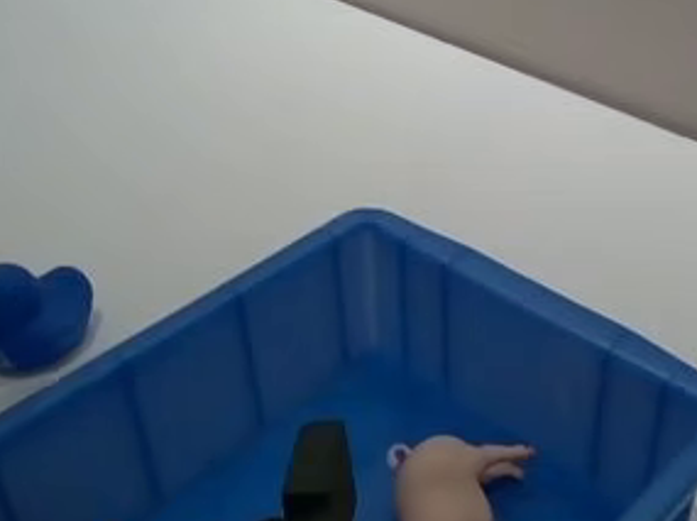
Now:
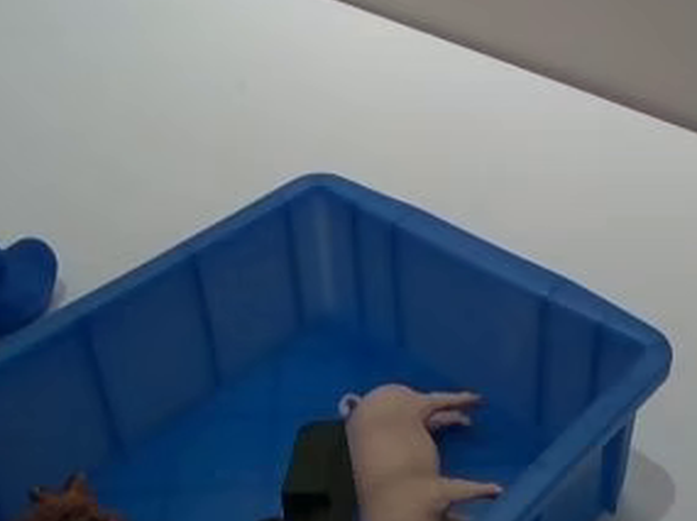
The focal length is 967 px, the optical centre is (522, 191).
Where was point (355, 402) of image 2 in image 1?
[405, 453]
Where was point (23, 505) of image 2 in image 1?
out of view
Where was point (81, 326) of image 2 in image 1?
[123, 370]
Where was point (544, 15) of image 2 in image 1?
[590, 38]
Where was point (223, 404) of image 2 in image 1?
[265, 450]
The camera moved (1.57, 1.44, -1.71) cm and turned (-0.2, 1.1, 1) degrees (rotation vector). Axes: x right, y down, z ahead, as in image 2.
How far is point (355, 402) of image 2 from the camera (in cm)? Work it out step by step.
Match in image 1: (405, 453)
Lens distortion: small
With the camera's turn undone = (405, 453) rotated by (0.2, -1.1, -1) degrees = (391, 452)
Disparity in y = 452 - 402 = 50 px
Pixels from centre = 452 - 191 = 261 px
Depth = (focal length * move down - pixels from centre * move ahead) / disparity = (967 * 1.44 - 261 * (-1.71)) / 50 = (1392.48 - (-446.31)) / 50 = 1838.79 / 50 = 36.8 cm
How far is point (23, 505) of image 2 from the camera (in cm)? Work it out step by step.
Match in image 1: out of view, so can't triangulate
Depth by eye ≈ 32.9 cm
